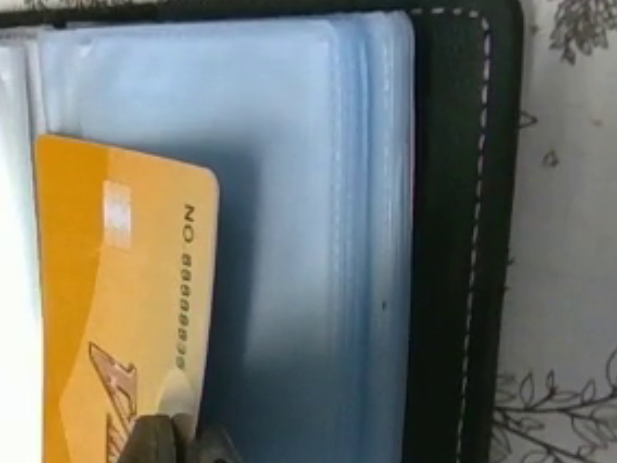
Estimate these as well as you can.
Tell me the distance from the viewpoint to pixel (x=592, y=179). Give it in millimeters. -> 123 mm
Tell me the distance from the viewpoint to pixel (x=279, y=166). Give it in millimeters. -> 136 mm
Tell me the distance from the viewpoint to pixel (x=46, y=324). Give it in millimeters. -> 165 mm
Tell me the distance from the viewpoint to pixel (x=48, y=407). Give it in millimeters. -> 167 mm
Tell me the distance from the viewpoint to pixel (x=574, y=61). Give it in millimeters. -> 122 mm
Tell me the distance from the viewpoint to pixel (x=218, y=451). Give it in millimeters. -> 125 mm
What depth does the camera see pixel (x=181, y=340) at? Give it in millimeters. -> 143 mm
